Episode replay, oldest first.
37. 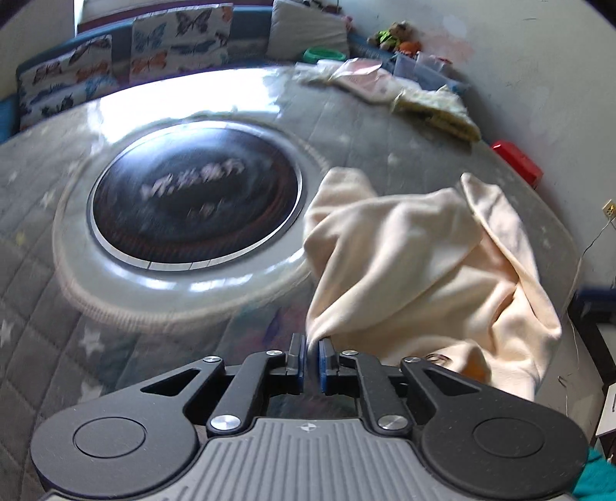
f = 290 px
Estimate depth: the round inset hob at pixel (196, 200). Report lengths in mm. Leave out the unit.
252
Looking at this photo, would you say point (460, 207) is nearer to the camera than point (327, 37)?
yes
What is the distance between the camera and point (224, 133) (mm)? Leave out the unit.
325
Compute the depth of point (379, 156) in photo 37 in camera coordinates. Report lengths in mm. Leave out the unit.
353
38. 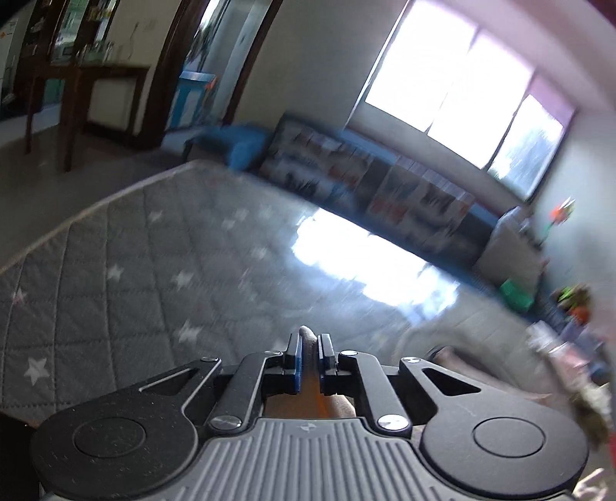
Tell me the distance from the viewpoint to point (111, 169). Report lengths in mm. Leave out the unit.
1648
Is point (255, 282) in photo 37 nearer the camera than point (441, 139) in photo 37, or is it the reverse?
point (255, 282) in photo 37
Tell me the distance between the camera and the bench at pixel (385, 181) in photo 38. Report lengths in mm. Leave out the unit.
1706
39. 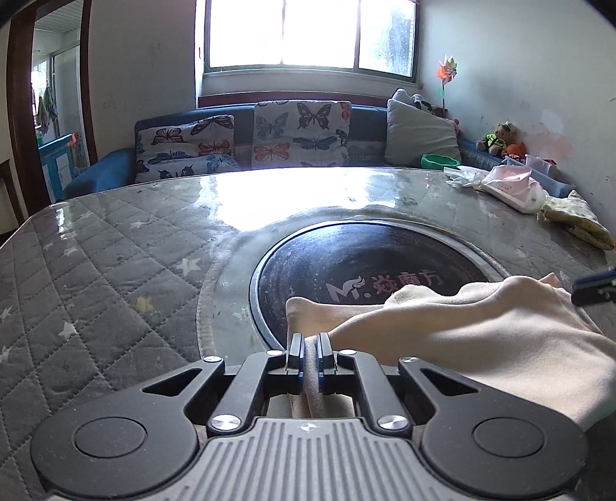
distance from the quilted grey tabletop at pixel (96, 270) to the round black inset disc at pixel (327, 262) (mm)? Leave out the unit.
245
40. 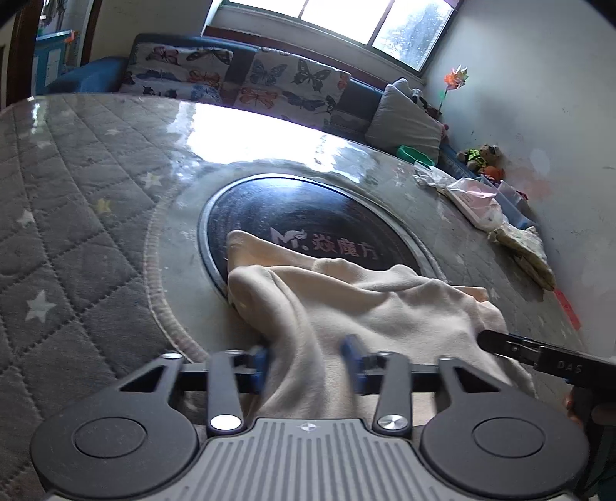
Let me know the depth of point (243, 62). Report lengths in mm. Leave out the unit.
1338
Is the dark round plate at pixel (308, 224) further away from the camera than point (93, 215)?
yes
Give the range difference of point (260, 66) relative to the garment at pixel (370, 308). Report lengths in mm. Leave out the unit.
1147
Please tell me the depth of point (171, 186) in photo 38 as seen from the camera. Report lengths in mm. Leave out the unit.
433
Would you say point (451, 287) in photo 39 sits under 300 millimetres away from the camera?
yes
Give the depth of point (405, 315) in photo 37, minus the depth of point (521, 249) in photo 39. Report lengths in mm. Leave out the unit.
-122
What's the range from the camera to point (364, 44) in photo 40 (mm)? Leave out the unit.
2015
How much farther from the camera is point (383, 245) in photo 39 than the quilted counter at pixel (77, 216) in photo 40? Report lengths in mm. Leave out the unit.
126
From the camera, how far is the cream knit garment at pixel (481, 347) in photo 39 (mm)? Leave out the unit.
149
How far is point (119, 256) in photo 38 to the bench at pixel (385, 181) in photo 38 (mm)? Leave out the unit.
1683
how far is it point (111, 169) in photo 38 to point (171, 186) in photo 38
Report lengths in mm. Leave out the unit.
1831
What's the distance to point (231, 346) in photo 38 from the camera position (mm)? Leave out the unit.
251
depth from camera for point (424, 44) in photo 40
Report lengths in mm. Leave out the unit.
2084
